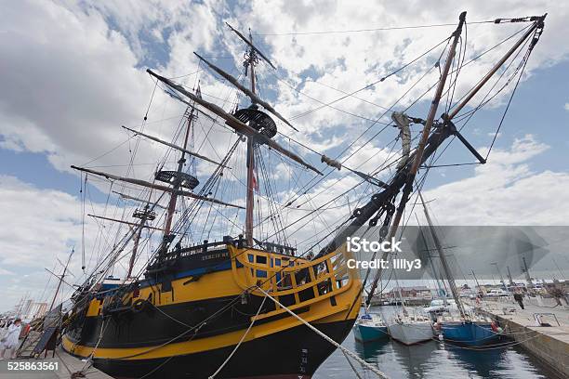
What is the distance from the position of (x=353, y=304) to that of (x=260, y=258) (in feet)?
12.5

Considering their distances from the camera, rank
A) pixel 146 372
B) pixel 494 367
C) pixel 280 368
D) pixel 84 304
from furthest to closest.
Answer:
1. pixel 84 304
2. pixel 494 367
3. pixel 146 372
4. pixel 280 368

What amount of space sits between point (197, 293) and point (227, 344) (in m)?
2.05

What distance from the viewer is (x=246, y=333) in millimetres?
8758

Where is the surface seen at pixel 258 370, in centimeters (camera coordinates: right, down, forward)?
(-87, 616, 911)

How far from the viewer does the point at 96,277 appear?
18.3 meters

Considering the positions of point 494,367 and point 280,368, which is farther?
point 494,367

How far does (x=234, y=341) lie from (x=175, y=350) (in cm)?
261

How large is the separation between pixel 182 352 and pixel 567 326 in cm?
1965

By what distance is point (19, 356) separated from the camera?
43.3 ft

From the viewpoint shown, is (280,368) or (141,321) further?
(141,321)

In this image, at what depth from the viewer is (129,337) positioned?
1168cm

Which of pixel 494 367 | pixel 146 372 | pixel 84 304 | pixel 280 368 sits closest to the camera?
pixel 280 368

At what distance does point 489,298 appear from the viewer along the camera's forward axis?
2194 inches

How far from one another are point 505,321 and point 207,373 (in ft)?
78.3

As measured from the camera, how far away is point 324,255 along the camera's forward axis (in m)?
9.51

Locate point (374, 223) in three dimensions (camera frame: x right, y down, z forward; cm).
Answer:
(312, 118, 931)

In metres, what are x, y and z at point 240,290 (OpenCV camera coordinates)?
(-1.53, 3.49, 9.24)

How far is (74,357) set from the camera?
16.3 meters

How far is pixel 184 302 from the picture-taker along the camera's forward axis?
32.7 ft

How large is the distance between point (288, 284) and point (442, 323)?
19405 millimetres

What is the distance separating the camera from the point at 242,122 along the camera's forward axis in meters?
16.7

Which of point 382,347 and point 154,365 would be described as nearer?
point 154,365
